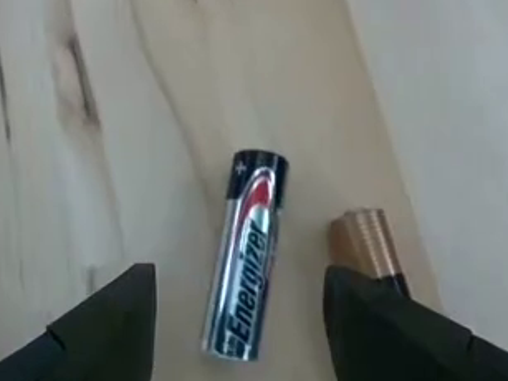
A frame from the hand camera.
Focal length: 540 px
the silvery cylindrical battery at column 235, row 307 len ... 4.8 cm
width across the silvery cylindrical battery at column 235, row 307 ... 1.3 cm
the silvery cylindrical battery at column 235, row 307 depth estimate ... 12.0 cm
